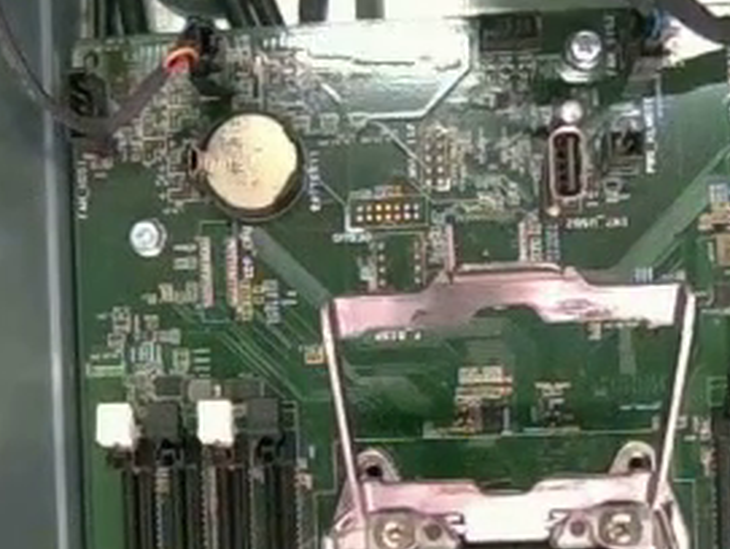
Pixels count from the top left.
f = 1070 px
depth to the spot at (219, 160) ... 9.0 inches
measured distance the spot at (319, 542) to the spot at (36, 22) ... 4.8 inches
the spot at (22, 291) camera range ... 8.4 inches
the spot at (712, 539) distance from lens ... 8.5 inches
